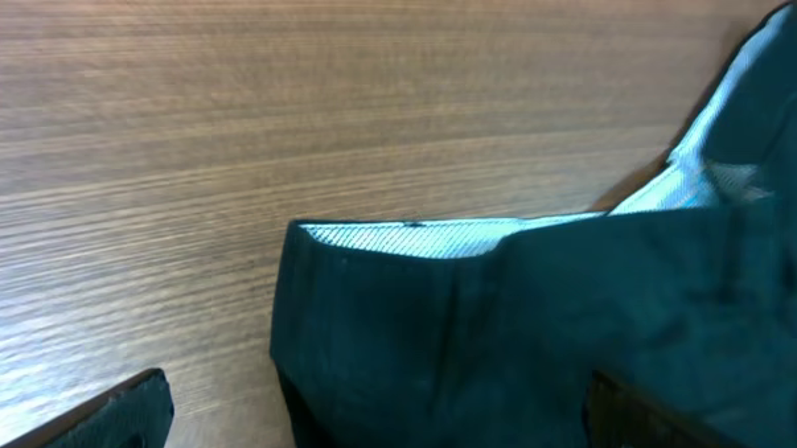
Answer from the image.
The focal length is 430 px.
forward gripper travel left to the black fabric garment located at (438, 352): 7.1 cm.
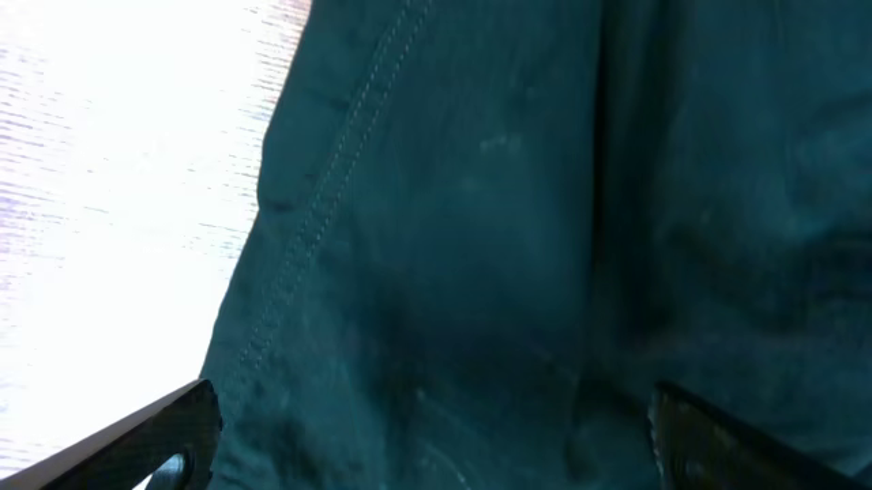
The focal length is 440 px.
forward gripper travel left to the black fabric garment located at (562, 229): 9.7 cm.
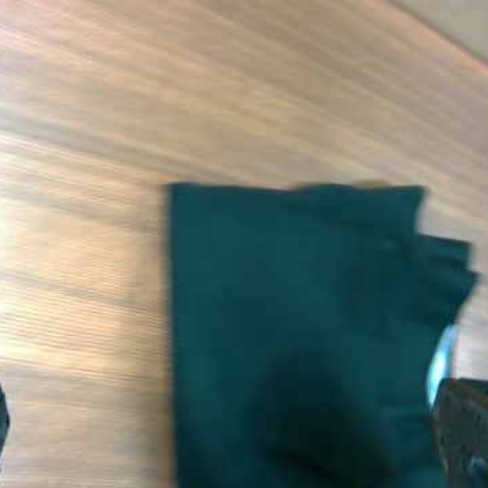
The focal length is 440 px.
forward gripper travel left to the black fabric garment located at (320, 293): 23.1 cm.
